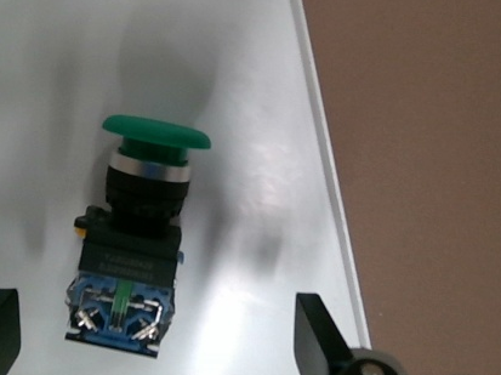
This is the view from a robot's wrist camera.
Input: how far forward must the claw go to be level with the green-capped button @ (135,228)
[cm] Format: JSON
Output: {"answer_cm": 0.8}
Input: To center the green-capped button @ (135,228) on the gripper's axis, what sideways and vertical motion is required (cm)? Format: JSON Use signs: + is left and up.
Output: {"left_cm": 1.0, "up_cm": 2.4}
